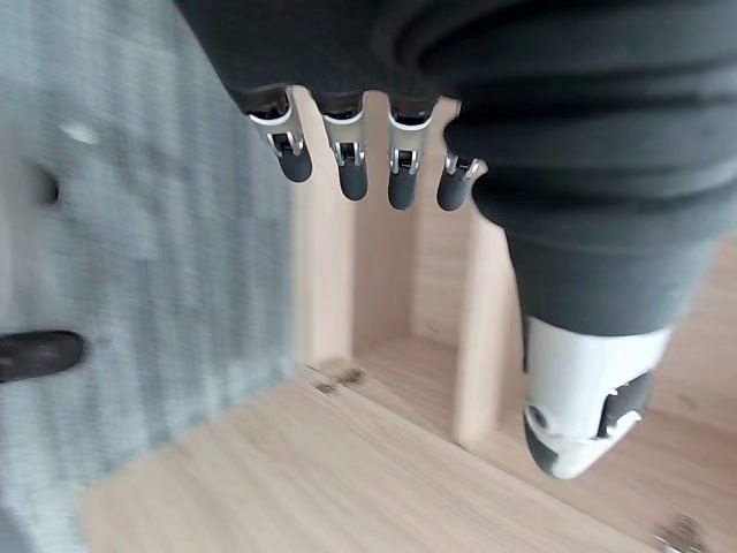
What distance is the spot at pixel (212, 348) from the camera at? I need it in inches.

26.4 inches

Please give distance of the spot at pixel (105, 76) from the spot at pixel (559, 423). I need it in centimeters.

69.4 centimeters

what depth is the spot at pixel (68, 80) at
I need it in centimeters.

48.5 centimeters

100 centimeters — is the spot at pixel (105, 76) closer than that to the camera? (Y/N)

Y

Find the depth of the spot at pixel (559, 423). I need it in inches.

3.0 inches

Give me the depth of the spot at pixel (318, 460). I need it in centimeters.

55.1 centimeters

